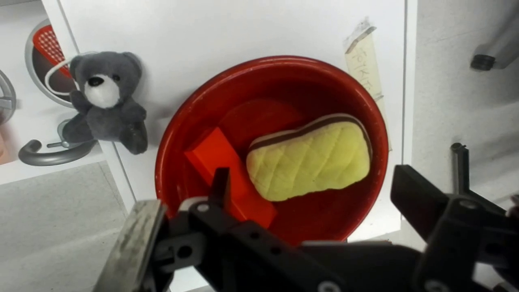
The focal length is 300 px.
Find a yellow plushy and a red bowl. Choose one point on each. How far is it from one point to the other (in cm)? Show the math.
Yellow plushy: pixel (310, 159), depth ≈ 19.6 cm
Red bowl: pixel (279, 65), depth ≈ 17.6 cm
Gap across the image ≈ 6.1 cm
Depth gap = 19.6 − 17.6 = 2.0 cm
Straight-line distance = √(gap across the image² + depth gap²) = √(6.1² + 2.0²) = 6.4 cm
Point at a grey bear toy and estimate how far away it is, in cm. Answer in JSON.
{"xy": [107, 101], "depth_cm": 17.5}
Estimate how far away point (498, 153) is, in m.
1.406
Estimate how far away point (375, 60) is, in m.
0.240
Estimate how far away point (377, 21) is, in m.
0.229
